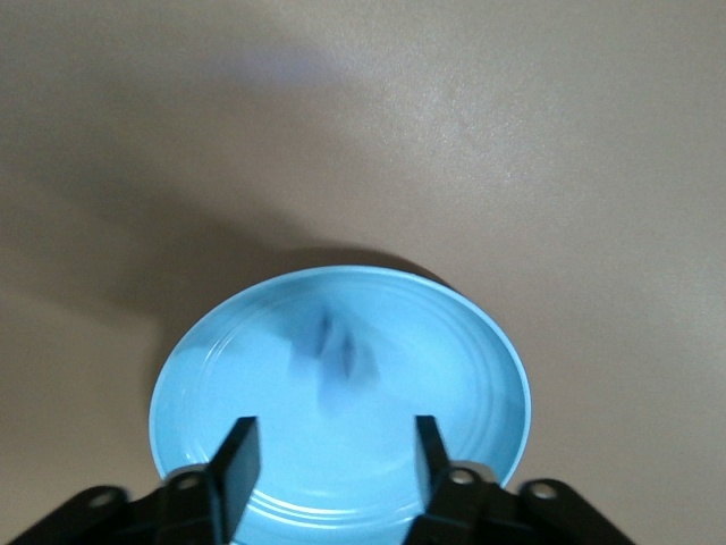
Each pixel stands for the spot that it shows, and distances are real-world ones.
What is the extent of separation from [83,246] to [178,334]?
0.060m

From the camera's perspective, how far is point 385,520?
0.270m

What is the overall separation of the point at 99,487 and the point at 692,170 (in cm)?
26.8

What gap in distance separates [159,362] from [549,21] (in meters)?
0.244

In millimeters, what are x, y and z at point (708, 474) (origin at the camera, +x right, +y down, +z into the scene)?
(231, 134, 293)

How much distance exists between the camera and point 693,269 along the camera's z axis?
23.3 cm

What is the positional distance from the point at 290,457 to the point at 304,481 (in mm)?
21

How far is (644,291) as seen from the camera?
9.27 inches

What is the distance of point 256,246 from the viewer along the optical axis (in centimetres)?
20.9

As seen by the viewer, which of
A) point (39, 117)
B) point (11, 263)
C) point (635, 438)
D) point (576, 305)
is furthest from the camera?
point (635, 438)

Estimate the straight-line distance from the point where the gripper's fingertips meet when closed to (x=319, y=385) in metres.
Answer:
0.072

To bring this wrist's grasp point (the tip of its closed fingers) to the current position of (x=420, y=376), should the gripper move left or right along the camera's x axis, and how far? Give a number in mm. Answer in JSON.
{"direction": "right", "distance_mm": 41}

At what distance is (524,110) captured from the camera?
19.5 cm

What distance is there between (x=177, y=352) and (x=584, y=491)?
10.71 inches

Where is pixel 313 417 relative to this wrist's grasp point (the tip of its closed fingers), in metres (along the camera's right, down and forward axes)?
(-0.018, 0.019, 0.078)

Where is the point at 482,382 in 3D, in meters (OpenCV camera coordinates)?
(0.064, 0.059, 0.240)

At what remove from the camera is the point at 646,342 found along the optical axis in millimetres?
248

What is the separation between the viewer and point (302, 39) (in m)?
0.177

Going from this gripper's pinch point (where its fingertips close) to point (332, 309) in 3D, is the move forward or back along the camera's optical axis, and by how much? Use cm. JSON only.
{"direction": "forward", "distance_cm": 5.1}

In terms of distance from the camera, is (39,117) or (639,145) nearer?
(39,117)

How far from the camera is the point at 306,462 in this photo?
25.4 centimetres

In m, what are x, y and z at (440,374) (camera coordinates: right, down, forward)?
(0.041, 0.054, 0.239)

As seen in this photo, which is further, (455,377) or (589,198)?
(455,377)

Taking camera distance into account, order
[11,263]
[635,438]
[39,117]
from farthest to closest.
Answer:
1. [635,438]
2. [11,263]
3. [39,117]

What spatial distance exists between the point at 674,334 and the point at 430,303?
0.150 metres

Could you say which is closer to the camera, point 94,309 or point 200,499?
point 200,499

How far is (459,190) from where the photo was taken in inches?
8.12
